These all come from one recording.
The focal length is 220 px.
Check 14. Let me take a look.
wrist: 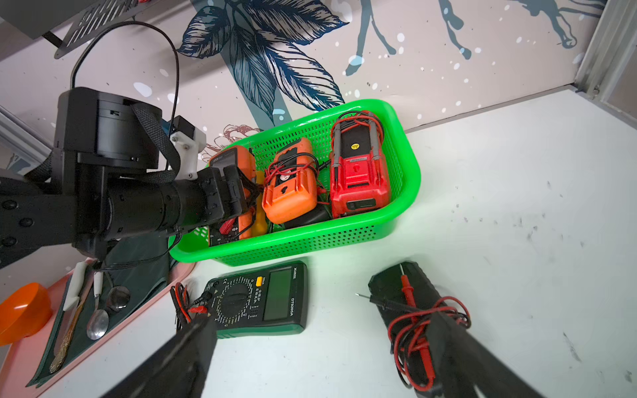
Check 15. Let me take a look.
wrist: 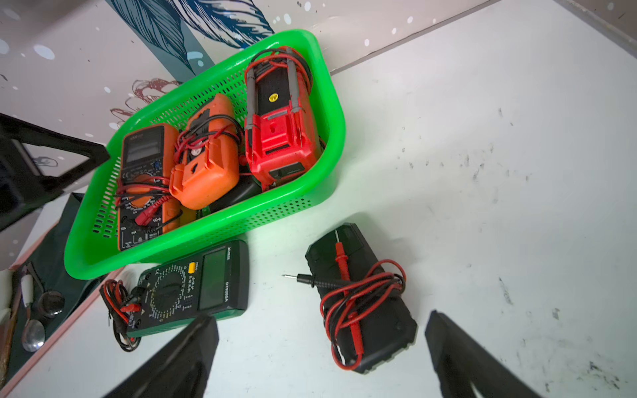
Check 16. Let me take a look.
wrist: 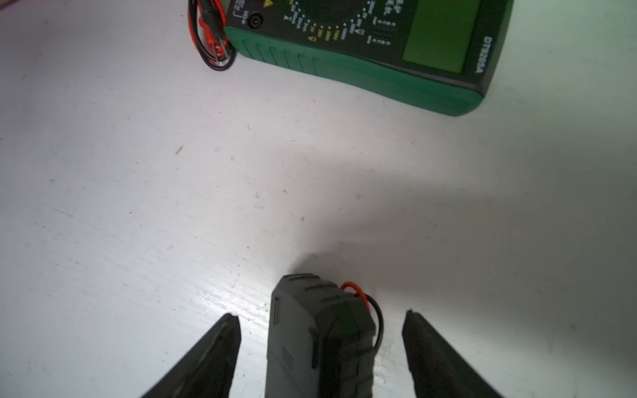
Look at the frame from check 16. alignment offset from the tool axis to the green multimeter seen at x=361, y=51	Right: 0.02 metres / up: 0.10 metres.
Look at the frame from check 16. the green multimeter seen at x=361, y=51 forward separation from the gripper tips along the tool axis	0.09 metres.
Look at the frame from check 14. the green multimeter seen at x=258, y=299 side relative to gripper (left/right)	Left.
